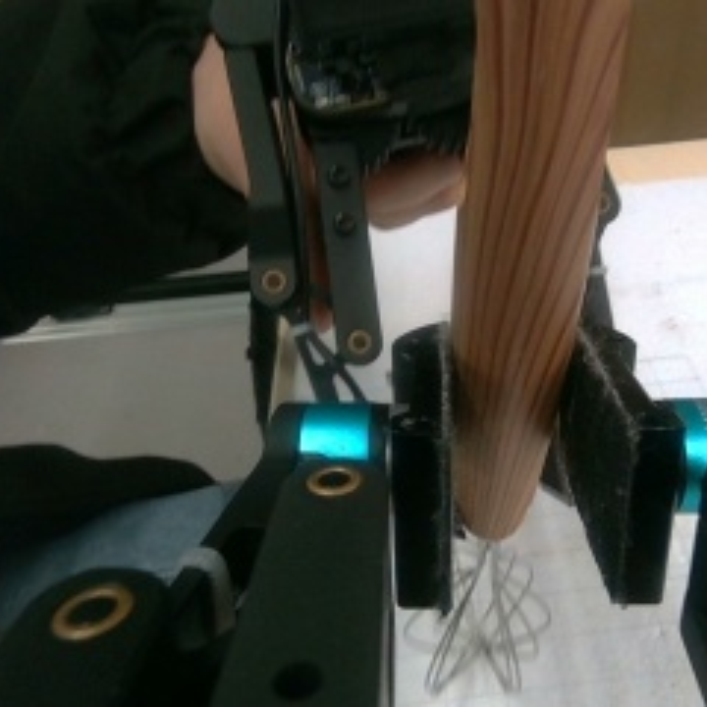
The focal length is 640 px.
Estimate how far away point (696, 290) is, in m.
0.437
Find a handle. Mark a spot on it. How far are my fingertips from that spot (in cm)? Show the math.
Where the fingertips would meet: at (493, 389), depth ≈ 11.2 cm
Handle: at (540, 222), depth ≈ 7.7 cm
Ahead = object depth − fingertip depth = 7.7 − 11.2 = -3.5 cm
Right of the fingertips ≈ 0.3 cm
Down from the fingertips ≈ -2.2 cm
Total distance = √(ahead² + right² + down²) = √((-3.5)² + 0.3² + (-2.2)²) = 4.1 cm
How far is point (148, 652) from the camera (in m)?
0.050
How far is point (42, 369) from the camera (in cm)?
139.4
